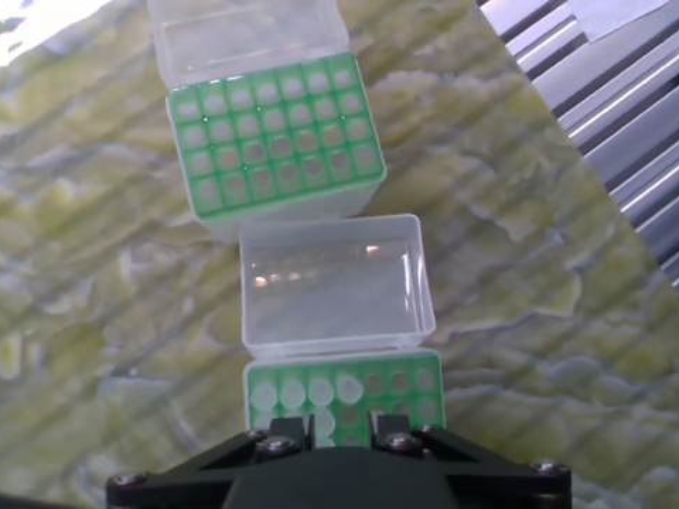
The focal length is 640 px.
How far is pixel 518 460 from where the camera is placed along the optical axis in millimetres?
541

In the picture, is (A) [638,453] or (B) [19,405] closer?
(B) [19,405]

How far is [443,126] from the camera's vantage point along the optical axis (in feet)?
1.804

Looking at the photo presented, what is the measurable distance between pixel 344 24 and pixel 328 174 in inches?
8.16

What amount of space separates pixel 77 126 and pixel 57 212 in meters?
0.072

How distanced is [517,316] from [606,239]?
105mm

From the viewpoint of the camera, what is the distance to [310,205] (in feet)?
1.407

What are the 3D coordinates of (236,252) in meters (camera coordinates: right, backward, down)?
(-0.085, -0.532, -0.002)

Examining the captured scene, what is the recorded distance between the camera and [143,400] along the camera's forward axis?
520mm

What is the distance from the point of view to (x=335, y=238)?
0.480 metres

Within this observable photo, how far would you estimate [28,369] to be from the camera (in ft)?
1.687

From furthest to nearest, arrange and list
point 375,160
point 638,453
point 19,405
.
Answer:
point 638,453 > point 19,405 > point 375,160

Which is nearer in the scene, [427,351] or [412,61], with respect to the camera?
[427,351]

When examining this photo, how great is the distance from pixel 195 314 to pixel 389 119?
0.231 m

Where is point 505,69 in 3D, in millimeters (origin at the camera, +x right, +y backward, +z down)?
(145, -557, -161)

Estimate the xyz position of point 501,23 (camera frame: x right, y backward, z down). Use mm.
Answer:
(143, -561, -204)

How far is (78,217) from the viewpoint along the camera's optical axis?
1.715 ft

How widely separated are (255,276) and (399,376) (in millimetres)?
169

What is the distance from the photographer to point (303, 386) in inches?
15.77

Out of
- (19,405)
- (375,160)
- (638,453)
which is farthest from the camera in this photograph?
(638,453)

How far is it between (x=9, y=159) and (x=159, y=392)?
0.223m

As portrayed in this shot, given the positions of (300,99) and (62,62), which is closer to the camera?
(300,99)

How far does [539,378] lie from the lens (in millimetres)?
546
